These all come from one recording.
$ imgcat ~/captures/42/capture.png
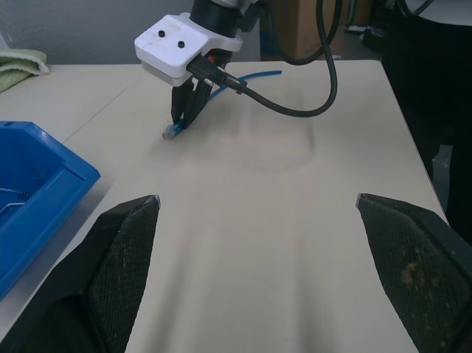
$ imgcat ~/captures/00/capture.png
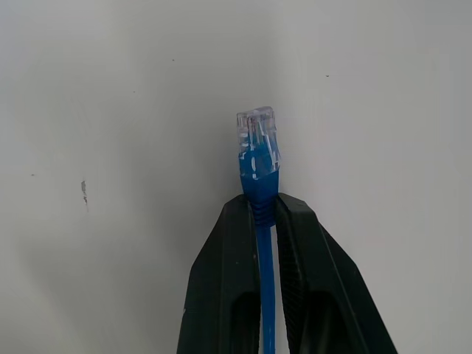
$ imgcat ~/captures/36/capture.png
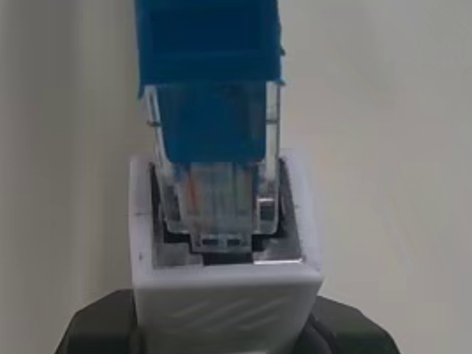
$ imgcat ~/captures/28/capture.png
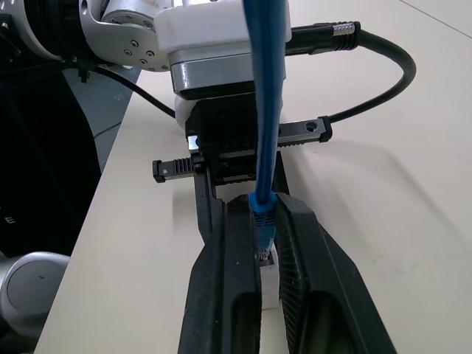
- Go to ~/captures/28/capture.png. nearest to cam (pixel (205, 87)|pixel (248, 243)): pixel (248, 243)
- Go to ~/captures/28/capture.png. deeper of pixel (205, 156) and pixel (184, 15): pixel (205, 156)
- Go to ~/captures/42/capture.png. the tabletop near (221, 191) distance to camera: 26.0 cm
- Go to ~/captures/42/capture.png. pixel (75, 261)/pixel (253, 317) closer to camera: pixel (75, 261)
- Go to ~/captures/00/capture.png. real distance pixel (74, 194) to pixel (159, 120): 3.5 cm
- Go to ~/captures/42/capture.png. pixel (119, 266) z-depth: 6.8 cm
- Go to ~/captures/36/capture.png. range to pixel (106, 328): 7.8 cm
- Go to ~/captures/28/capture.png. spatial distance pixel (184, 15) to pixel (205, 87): 2.4 cm
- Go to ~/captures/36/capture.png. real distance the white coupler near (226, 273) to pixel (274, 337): 1.4 cm
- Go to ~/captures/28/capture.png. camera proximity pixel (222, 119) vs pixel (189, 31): pixel (189, 31)
